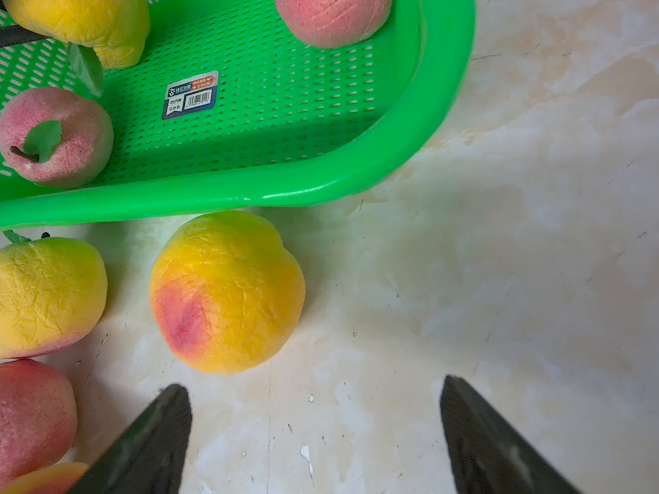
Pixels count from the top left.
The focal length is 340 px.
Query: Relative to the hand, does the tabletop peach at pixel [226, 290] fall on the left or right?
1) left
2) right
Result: 1
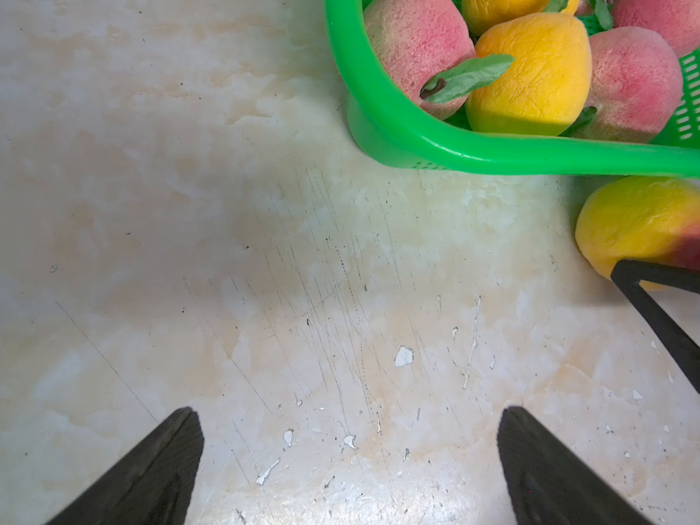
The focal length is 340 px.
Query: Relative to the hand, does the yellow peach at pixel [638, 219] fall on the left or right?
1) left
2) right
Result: 2
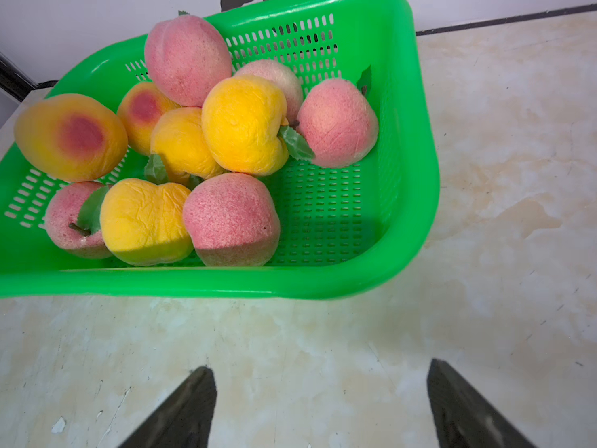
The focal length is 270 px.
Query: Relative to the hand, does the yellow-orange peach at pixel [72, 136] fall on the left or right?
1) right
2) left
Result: 2
